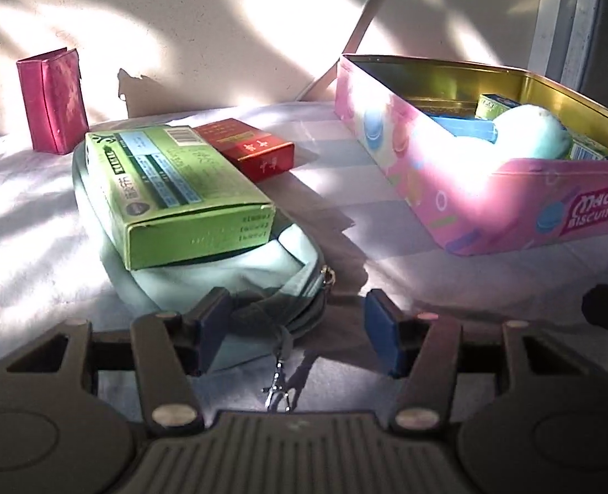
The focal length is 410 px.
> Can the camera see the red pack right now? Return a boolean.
True
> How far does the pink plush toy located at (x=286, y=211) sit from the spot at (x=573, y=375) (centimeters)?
I can't see the pink plush toy here.
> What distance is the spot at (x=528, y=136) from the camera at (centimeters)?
Its depth is about 24.3 centimeters.
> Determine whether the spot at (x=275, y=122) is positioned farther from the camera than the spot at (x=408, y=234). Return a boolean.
True
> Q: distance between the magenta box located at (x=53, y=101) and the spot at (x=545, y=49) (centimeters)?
About 71.3 centimeters.
